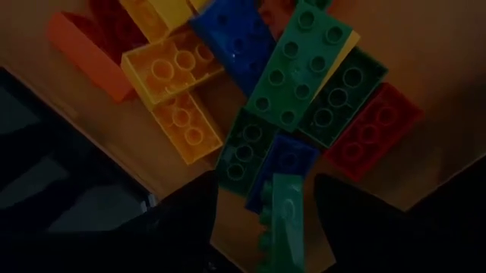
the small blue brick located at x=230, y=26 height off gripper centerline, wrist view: 6.5 centimetres up
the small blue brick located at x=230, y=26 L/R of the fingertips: Left
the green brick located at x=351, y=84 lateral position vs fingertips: 6.1 centimetres to the right
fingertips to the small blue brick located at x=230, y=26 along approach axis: 5.3 centimetres
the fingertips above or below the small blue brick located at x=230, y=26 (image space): Below
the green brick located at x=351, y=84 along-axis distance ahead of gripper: 7.1 centimetres
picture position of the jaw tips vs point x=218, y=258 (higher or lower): Higher
